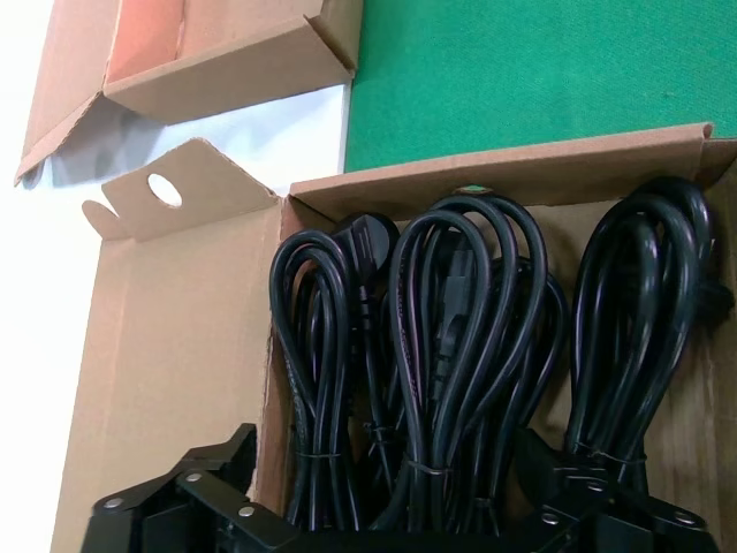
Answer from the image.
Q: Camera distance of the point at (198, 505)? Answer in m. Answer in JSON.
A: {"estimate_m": 0.103}
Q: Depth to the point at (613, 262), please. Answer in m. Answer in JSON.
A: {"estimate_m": 0.178}
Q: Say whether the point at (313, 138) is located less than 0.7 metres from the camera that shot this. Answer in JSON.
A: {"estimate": true}
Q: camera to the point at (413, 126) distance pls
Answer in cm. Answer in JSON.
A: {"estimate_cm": 26.0}
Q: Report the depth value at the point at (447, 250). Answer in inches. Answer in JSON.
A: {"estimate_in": 7.9}
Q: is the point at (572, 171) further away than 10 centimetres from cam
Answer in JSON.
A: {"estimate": true}
